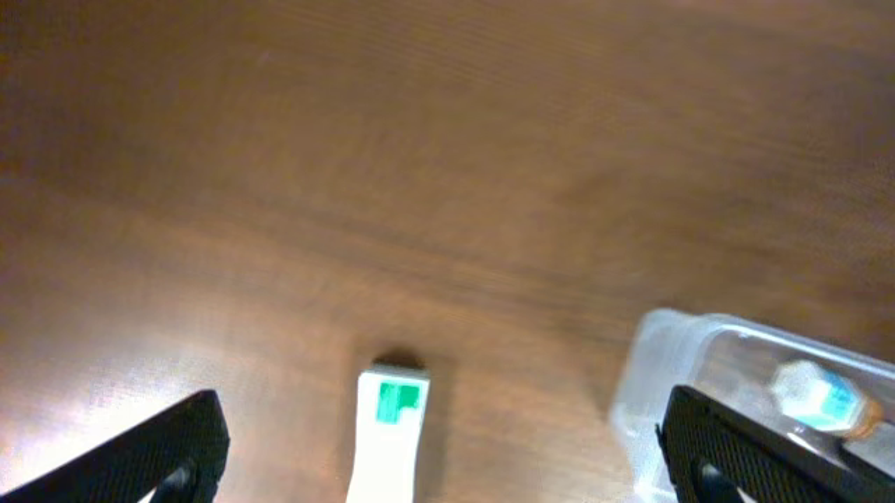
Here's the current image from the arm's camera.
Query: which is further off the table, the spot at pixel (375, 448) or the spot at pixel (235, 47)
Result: The spot at pixel (375, 448)
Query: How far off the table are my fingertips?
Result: 27.3 cm
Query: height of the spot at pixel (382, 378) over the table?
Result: 2.8 cm
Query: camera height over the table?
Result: 36.7 cm
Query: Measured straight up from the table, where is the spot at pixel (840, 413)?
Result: 4.4 cm
